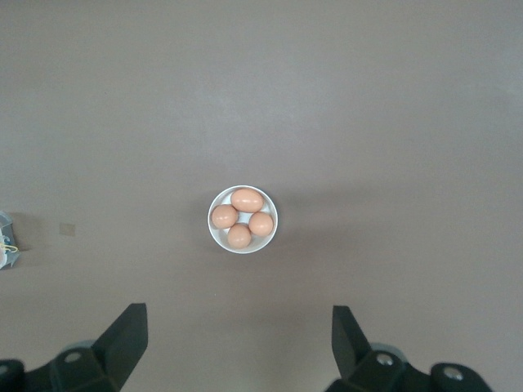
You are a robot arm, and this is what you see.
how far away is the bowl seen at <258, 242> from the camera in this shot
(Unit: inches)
21.8 inches
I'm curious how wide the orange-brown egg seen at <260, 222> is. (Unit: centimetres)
4.3 centimetres
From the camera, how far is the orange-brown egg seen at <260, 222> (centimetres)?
54.1 centimetres
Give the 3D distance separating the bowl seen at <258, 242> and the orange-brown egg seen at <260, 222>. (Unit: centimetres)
3.9 centimetres
